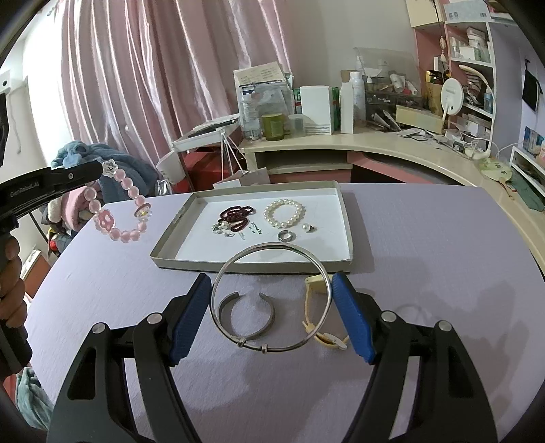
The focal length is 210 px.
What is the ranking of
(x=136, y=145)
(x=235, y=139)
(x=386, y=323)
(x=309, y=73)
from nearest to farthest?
(x=386, y=323) < (x=235, y=139) < (x=309, y=73) < (x=136, y=145)

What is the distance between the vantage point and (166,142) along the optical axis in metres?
1.046

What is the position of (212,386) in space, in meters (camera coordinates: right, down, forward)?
(-0.062, 0.170, 0.160)

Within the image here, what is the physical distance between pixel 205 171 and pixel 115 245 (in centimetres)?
46.9

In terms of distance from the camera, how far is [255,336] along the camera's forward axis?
20.2cm

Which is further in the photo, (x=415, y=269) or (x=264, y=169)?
(x=264, y=169)

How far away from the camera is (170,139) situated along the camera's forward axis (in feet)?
3.282

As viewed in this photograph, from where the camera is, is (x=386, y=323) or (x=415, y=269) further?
(x=415, y=269)

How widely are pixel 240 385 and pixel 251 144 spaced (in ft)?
2.352

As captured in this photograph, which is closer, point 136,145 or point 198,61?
point 198,61

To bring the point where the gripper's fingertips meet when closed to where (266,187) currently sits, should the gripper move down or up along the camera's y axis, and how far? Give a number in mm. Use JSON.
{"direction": "up", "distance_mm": 102}

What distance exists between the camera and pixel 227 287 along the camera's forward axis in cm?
26.4

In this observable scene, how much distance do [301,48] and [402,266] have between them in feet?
3.369

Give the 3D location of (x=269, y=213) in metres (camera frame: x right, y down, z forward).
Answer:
(-0.005, -0.014, 0.368)

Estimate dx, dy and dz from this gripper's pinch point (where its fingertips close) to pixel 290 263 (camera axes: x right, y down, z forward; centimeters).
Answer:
(2.0, 1.3, 11.4)

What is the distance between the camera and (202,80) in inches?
32.09

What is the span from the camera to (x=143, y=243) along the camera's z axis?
36.6cm

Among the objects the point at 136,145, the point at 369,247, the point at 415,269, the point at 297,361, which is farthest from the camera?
the point at 136,145

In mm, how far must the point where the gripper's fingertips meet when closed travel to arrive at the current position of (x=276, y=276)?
139

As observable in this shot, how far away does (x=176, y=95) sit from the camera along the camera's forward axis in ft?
2.845

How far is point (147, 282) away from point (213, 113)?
92.6cm

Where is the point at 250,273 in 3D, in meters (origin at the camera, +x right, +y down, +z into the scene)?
(-0.028, 0.069, 0.275)

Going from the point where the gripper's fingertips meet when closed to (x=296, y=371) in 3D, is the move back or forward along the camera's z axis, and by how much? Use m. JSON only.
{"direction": "forward", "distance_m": 0.038}

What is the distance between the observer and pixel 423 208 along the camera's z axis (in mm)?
315

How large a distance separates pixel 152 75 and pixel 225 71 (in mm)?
384

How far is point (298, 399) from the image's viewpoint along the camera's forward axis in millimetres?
143

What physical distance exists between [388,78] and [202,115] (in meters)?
0.961
